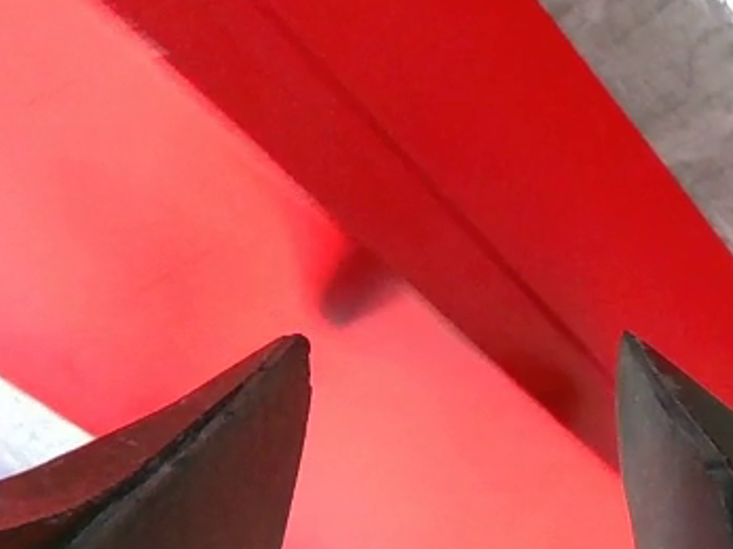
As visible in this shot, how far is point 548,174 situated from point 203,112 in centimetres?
6.7

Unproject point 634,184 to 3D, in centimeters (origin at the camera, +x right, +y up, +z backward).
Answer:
(5.7, 1.9, -17.1)

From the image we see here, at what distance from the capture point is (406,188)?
0.134 metres

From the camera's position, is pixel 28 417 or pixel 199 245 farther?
pixel 28 417

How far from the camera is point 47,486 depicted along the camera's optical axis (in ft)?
0.284

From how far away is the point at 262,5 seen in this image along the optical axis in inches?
4.96

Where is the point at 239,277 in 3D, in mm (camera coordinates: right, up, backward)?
(-22, 0, -155)

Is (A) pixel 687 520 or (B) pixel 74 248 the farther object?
(B) pixel 74 248

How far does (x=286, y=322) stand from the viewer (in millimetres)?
160

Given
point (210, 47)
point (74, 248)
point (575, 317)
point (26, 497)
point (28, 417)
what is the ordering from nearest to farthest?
1. point (26, 497)
2. point (210, 47)
3. point (575, 317)
4. point (74, 248)
5. point (28, 417)

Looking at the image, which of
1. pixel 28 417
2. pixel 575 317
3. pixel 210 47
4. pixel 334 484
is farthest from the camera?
pixel 28 417

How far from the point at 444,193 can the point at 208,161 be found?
38mm

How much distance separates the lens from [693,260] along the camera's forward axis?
0.585 ft

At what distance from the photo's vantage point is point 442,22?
5.79 inches

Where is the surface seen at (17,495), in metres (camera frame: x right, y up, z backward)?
(-0.032, -0.021, -0.084)

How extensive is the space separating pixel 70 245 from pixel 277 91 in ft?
0.236

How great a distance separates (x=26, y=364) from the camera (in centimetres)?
26.0

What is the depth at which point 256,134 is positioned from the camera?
0.122m

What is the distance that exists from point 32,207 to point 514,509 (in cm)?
11.8

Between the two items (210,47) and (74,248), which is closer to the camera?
(210,47)

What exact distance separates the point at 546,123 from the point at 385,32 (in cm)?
3.9

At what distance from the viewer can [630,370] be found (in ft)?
0.418
